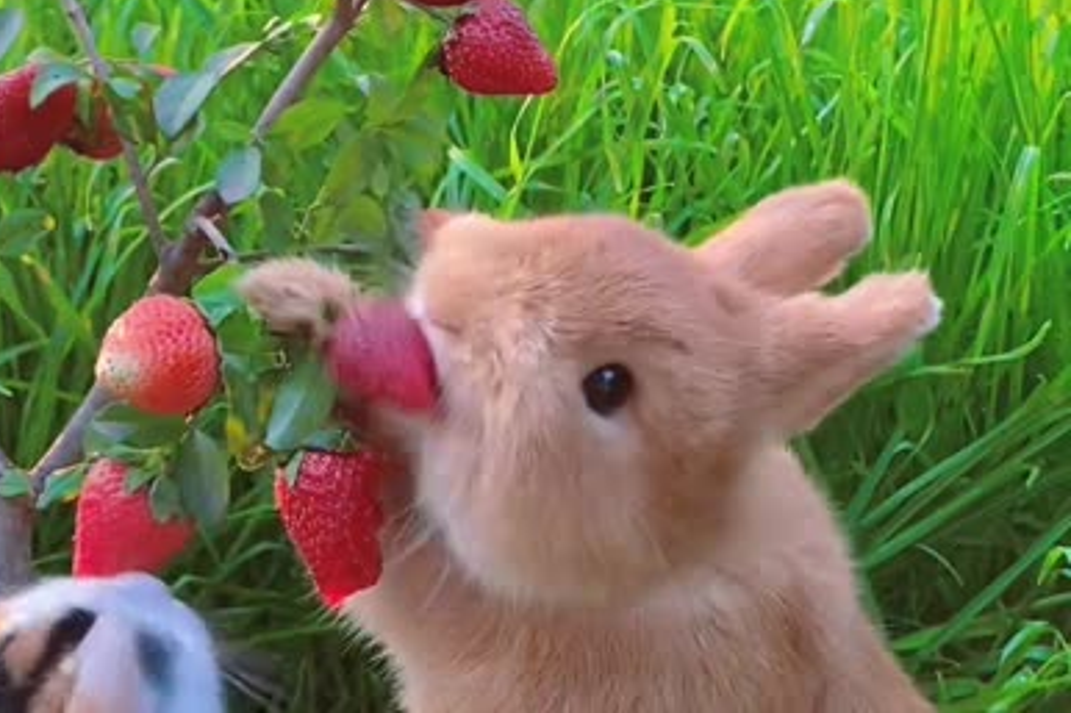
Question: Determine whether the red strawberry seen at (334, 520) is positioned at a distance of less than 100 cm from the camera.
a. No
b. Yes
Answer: b.

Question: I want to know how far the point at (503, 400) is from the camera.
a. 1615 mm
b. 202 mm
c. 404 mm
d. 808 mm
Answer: d.

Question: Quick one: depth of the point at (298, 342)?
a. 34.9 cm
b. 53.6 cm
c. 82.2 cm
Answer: c.

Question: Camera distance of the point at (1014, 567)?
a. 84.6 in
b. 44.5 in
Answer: b.

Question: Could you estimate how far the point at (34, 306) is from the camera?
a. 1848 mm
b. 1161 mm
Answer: b.

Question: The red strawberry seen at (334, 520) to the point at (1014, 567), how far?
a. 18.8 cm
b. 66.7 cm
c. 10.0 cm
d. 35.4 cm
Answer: d.

